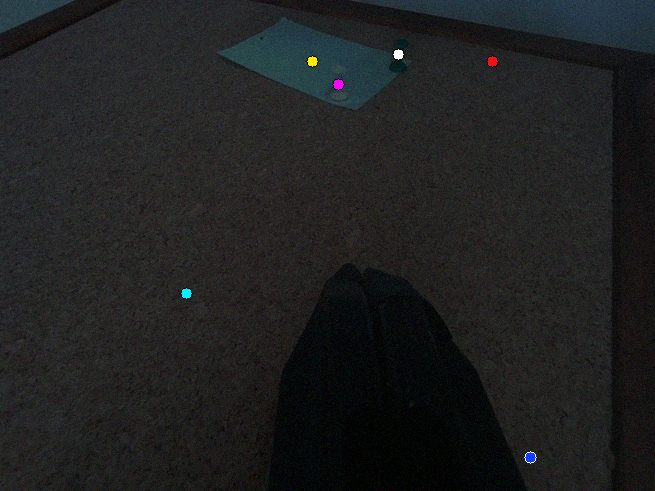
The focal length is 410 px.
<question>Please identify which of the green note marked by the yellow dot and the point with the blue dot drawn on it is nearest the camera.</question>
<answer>The point with the blue dot drawn on it.</answer>
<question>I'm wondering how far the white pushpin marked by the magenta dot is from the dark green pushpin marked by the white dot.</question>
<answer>1.5 inches.</answer>
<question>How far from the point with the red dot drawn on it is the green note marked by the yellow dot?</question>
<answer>3.3 inches.</answer>
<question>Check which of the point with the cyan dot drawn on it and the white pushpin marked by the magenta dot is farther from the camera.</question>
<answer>The white pushpin marked by the magenta dot.</answer>
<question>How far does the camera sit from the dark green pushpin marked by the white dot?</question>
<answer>7.1 inches.</answer>
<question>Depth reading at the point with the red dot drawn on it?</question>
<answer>7.4 inches.</answer>
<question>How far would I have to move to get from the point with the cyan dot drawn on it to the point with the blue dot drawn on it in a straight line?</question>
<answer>3.5 inches.</answer>
